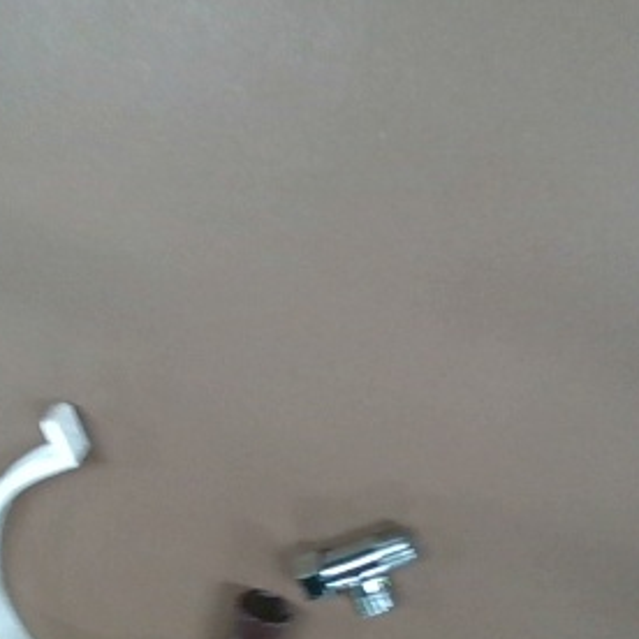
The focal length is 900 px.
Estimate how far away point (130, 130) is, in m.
0.410
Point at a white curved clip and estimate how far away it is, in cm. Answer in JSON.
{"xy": [3, 635], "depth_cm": 49.1}
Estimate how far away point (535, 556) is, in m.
0.452
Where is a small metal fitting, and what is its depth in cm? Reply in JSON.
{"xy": [357, 566], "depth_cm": 44.9}
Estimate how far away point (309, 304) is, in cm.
42.6
